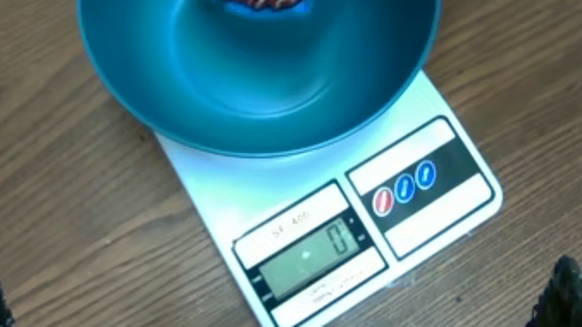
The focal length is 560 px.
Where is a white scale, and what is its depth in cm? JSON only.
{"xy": [326, 219], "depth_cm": 30.5}
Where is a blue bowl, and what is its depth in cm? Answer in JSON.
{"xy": [250, 86], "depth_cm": 31.4}
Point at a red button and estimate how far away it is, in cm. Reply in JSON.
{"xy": [384, 197], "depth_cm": 31.0}
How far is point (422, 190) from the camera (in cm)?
31.2
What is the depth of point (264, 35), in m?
0.32
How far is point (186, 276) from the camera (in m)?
0.31
